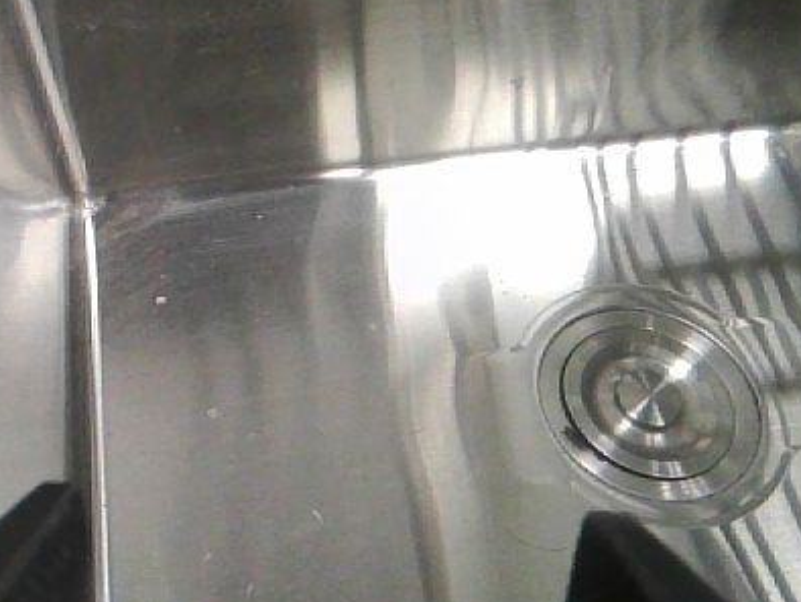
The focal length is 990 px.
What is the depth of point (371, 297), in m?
0.527
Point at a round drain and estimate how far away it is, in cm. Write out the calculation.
Location: (647, 397)
Edge pixels: (619, 300), (683, 502)
Apparent size = sqrt((683 - 619)^2 + (502 - 300)^2) = 212 px
True size: about 11.0 cm
Distance = focal length * true size / apparent size = 990 * 11.0 / 212 = 51.4 cm
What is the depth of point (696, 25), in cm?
52.9
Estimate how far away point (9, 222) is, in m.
0.376
